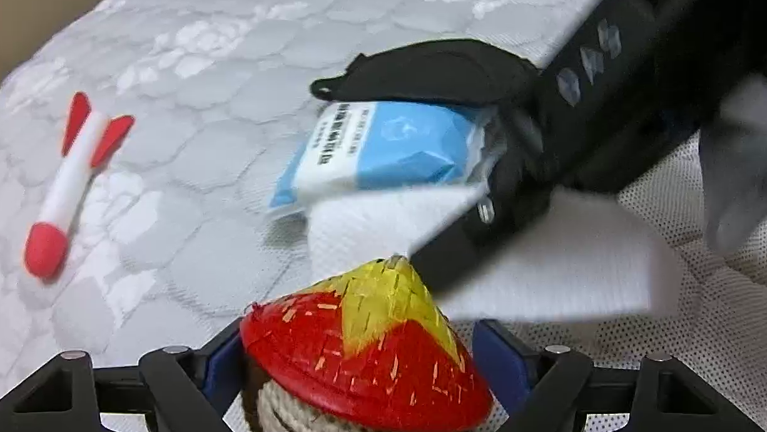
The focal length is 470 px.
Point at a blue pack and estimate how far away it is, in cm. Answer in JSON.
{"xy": [360, 146], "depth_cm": 23.6}
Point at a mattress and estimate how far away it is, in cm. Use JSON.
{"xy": [211, 47], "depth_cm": 42.9}
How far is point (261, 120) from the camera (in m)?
0.34
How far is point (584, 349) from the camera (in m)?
0.19
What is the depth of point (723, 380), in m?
0.16
